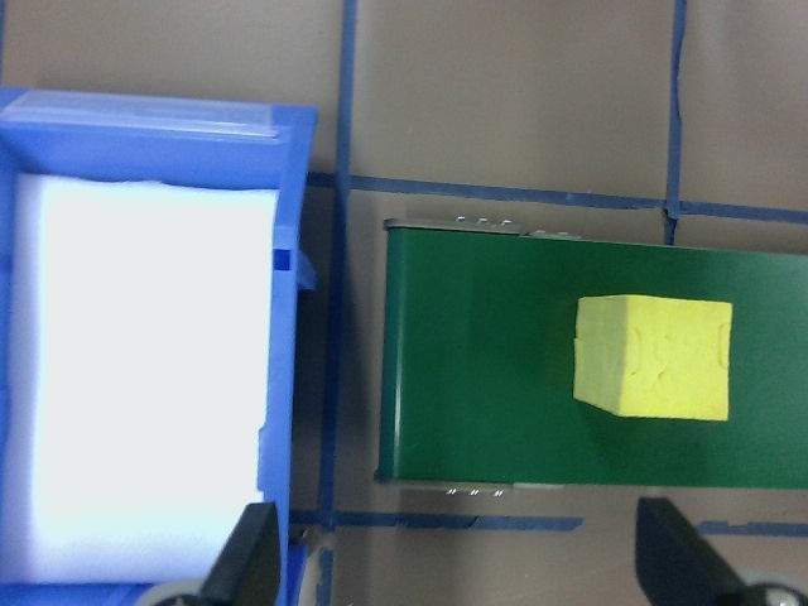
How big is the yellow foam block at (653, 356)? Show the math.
Actual span ≈ 8.1 cm
Edges: (574, 353), (728, 359)
Span in the image = √((728 − 574)² + (359 − 353)²) = 154 px
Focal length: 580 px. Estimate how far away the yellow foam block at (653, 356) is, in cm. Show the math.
Distance = focal length × actual span / span in the image = 580 × 8.1 / 154 = 30.5 cm
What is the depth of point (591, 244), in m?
0.35
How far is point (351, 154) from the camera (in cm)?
41.3
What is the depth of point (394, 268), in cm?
34.7
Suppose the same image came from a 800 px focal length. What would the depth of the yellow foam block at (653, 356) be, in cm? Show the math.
Distance = focal length × actual span / span in the image = 800 × 8.1 / 154 = 42.1 cm
